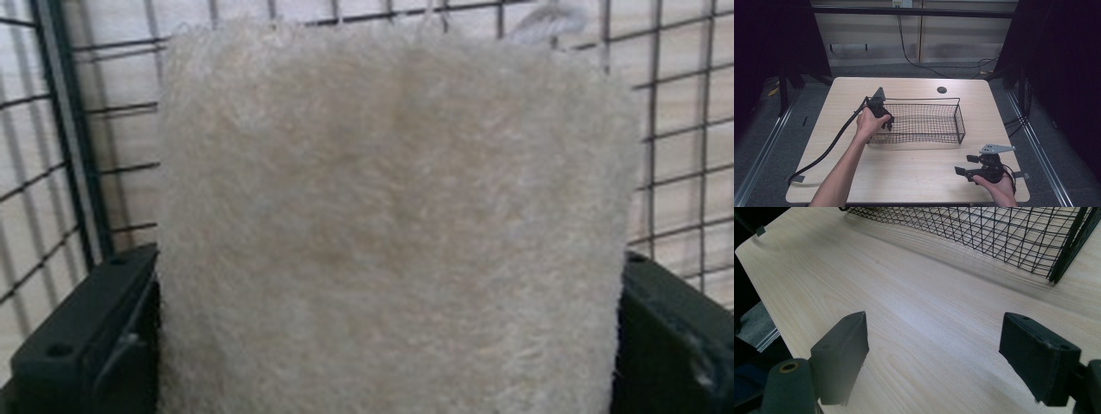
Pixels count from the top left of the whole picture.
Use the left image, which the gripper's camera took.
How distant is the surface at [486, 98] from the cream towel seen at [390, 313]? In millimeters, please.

25

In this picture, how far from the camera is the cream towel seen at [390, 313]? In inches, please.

2.6

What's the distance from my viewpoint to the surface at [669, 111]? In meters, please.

0.155

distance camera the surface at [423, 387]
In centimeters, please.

6.7

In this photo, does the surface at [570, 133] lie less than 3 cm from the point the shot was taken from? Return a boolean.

false

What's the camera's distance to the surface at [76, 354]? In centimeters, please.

6.1

